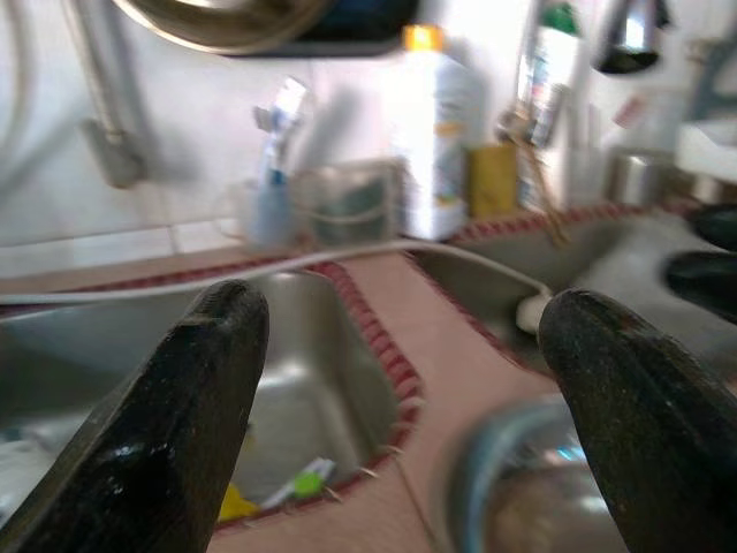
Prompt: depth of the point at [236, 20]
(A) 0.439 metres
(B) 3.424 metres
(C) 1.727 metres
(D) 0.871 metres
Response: (A) 0.439 metres

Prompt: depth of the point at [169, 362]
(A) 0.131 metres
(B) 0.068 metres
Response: (B) 0.068 metres

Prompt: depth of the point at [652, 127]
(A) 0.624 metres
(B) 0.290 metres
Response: (A) 0.624 metres

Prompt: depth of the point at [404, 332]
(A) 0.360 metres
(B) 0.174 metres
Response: (A) 0.360 metres

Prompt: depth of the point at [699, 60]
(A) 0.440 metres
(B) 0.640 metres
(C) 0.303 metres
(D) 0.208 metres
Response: (B) 0.640 metres

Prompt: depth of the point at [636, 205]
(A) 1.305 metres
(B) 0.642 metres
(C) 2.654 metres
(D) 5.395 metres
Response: (B) 0.642 metres

